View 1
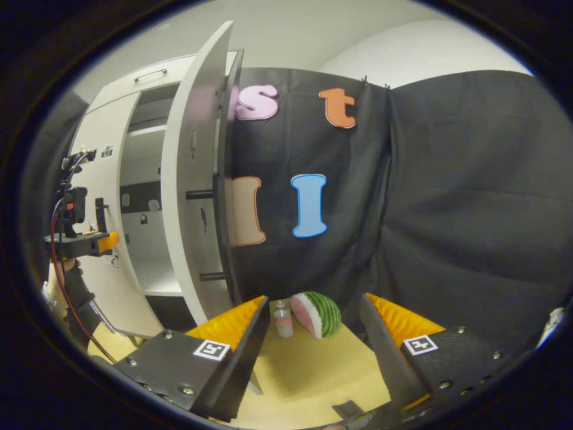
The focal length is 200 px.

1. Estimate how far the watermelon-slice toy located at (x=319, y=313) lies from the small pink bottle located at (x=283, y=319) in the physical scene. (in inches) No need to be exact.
5 inches
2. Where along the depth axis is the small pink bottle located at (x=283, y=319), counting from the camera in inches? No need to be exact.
24 inches
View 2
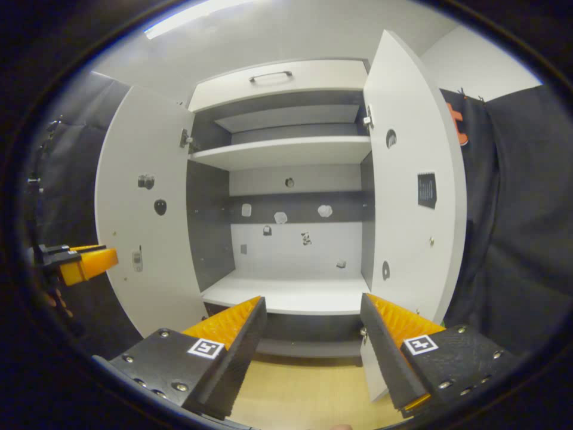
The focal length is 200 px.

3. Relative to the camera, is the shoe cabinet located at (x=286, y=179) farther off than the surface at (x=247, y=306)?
yes
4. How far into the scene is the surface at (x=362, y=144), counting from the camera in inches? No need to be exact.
15 inches
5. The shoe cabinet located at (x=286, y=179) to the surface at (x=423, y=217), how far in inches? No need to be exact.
20 inches
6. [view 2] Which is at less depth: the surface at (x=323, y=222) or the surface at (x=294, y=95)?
the surface at (x=294, y=95)
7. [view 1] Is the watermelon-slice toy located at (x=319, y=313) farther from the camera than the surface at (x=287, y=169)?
no
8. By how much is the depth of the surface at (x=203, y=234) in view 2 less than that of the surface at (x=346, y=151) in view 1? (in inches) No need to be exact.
9 inches
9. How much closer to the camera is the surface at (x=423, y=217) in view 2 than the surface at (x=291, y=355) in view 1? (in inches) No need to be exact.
13 inches
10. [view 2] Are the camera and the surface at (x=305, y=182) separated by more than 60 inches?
no
